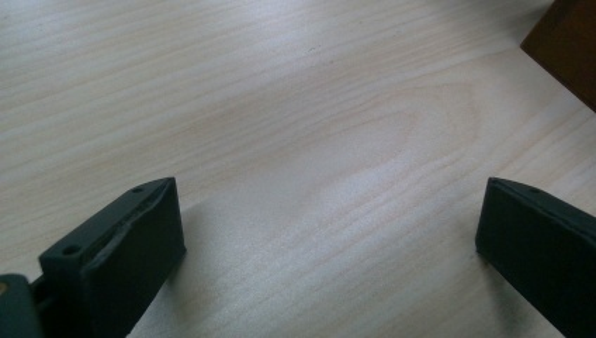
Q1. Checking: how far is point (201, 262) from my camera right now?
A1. The camera depth at point (201, 262) is 9.4 cm.

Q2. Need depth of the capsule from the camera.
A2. I can't answer that: there isn't a capsule in the photo.

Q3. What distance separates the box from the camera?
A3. In this image, the depth of the box is roughly 11.8 cm.

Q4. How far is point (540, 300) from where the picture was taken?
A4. The z-distance from the camera to point (540, 300) is 6.8 cm.

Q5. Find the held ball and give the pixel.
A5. I don't see the held ball anywhere in the frame.

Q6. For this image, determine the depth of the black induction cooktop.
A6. I'd need a view that shows the black induction cooktop, and this one doesn't.

